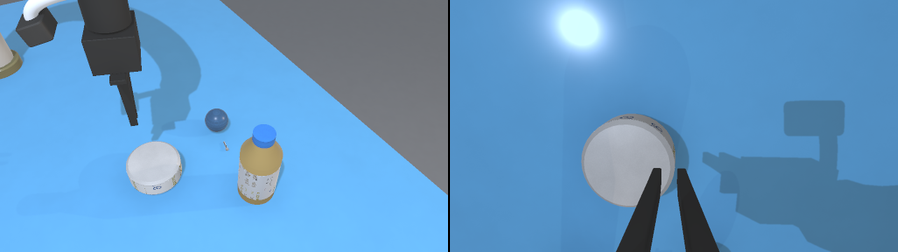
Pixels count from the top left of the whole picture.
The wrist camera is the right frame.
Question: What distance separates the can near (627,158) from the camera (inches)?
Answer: around 8.5 inches

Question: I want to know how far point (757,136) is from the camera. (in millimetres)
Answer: around 244 millimetres

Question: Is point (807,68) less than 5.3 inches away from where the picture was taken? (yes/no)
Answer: no

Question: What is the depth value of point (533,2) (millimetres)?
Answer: around 222 millimetres

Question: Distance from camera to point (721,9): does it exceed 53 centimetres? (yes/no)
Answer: no

